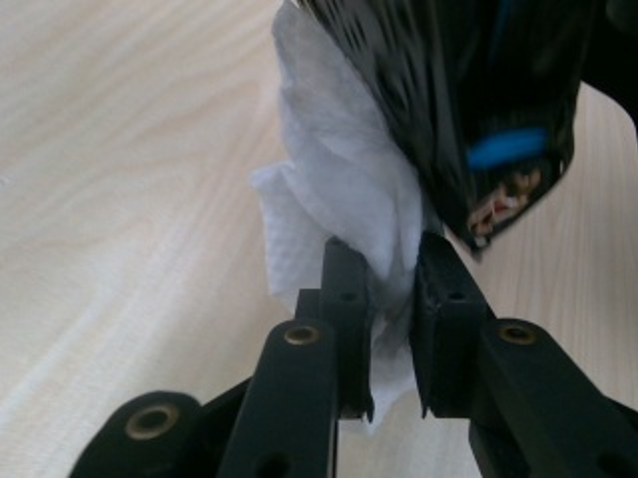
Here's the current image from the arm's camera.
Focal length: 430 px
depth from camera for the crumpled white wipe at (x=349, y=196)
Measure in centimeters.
9.1
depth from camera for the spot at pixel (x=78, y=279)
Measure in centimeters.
14.0
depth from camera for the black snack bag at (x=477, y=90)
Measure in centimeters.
6.3
